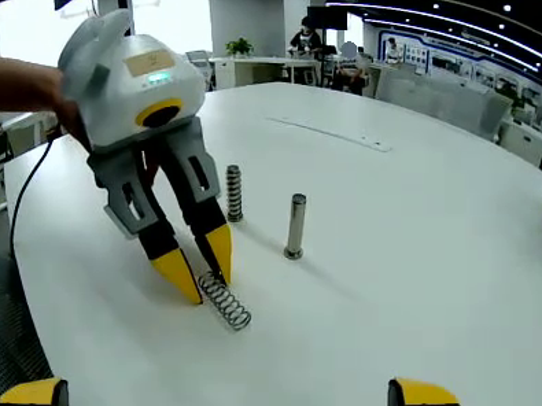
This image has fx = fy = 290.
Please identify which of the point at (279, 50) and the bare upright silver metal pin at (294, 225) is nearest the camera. bare upright silver metal pin at (294, 225)
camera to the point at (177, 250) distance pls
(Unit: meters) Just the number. 0.2
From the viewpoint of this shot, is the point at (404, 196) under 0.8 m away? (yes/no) yes
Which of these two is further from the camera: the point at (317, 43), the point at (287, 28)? point at (287, 28)
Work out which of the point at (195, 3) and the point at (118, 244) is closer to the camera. point at (118, 244)
